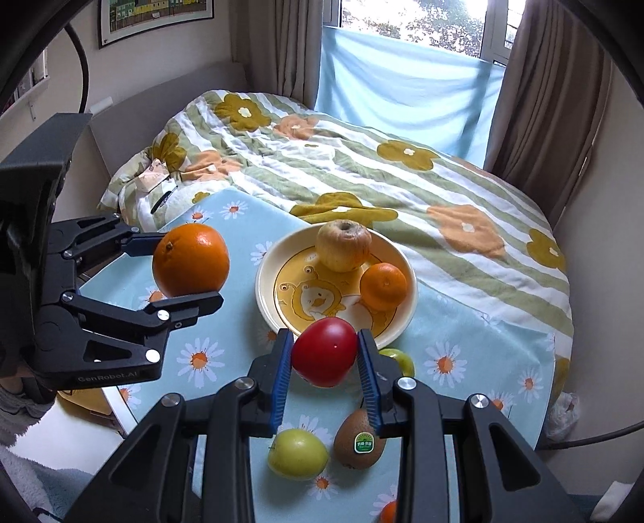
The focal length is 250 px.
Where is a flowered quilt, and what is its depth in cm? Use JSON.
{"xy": [475, 238], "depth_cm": 64.8}
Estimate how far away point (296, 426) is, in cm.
22.2
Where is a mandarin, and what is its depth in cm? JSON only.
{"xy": [191, 262], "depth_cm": 13.7}
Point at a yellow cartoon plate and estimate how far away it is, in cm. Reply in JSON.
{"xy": [296, 291], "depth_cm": 31.8}
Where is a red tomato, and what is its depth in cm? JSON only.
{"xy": [323, 356], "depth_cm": 10.5}
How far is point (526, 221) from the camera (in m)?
0.743
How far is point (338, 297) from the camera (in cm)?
31.4
